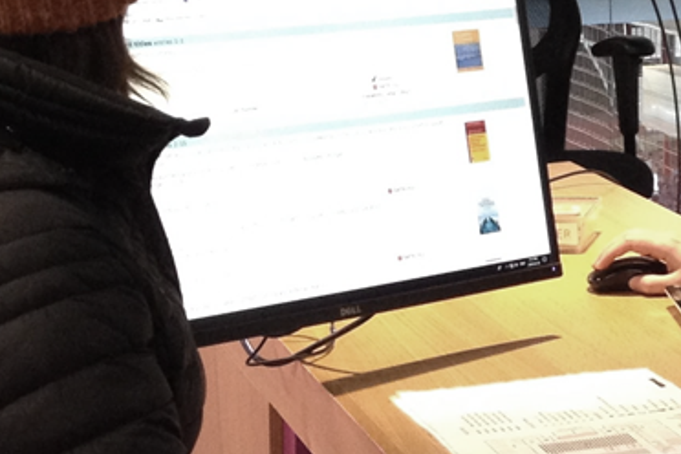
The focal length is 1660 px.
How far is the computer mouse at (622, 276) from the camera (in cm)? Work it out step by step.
Opposite edges: (590, 292), (657, 259)
Actual size ≈ 10.3 cm
Apparent size = √((657 - 590)² + (292 - 259)²) = 75 px
Distance = focal length × actual size / apparent size = 1660 × 10.3 / 75 = 228.0 cm
